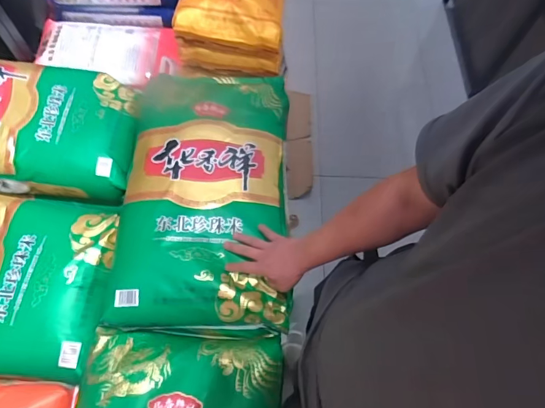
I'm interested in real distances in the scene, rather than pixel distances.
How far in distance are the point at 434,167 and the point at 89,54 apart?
1.152 m

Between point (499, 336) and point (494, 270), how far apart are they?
4.2cm

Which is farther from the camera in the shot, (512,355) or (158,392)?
(158,392)

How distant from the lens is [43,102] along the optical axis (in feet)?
3.164

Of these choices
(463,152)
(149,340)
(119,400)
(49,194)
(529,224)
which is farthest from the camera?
(49,194)

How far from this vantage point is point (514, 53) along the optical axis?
1.392m

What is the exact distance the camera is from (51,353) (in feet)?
2.417

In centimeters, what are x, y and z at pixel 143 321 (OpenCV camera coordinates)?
(-25.6, 23.4, 75.8)

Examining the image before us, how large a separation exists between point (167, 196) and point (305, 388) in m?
0.470

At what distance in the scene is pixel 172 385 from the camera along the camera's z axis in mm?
691

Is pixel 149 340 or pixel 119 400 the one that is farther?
pixel 149 340

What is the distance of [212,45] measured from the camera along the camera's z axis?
1019 millimetres

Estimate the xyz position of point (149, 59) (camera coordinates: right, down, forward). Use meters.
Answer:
(-0.400, -0.473, 1.243)

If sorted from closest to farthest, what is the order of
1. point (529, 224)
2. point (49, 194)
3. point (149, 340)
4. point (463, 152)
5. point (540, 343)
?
point (540, 343)
point (529, 224)
point (463, 152)
point (149, 340)
point (49, 194)

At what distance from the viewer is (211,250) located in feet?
2.575

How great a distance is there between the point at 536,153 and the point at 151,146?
78.4 centimetres

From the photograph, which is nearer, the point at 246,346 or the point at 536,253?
the point at 536,253

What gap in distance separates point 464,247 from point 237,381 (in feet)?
1.822

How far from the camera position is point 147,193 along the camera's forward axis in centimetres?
82.0

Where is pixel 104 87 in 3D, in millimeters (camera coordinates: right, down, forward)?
(-452, -313, 1031)

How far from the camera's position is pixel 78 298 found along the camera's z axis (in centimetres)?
77.6

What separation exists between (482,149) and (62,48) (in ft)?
4.135

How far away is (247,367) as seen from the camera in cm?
72.0
